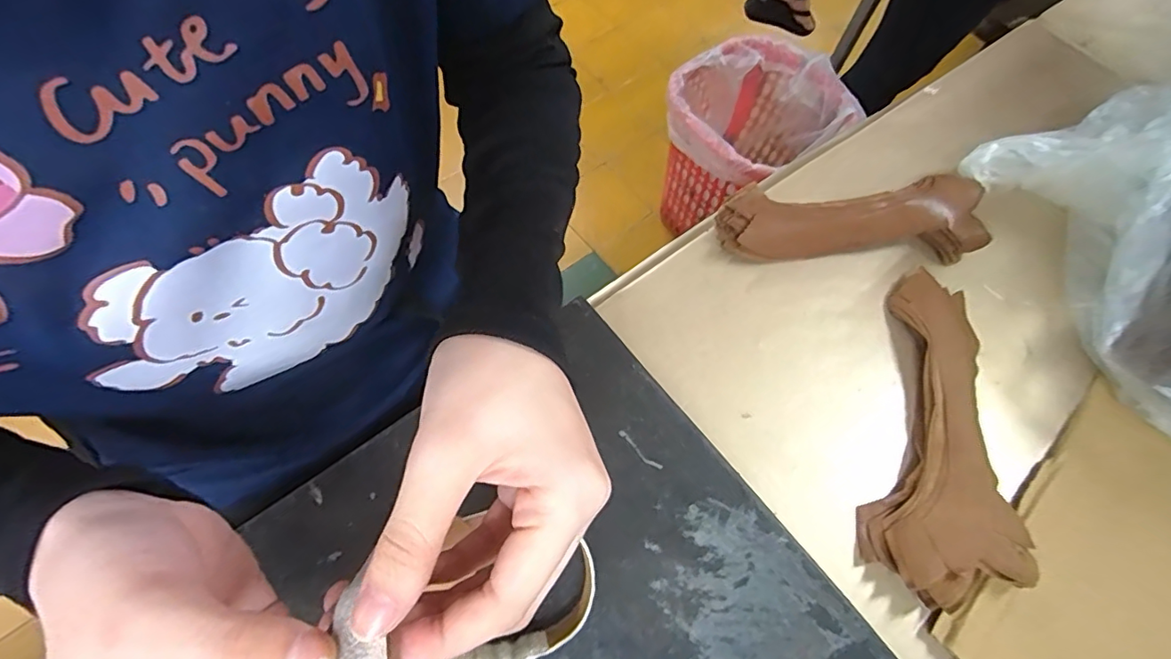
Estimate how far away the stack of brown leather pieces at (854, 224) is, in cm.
42.6
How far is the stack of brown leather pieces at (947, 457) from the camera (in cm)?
36.1
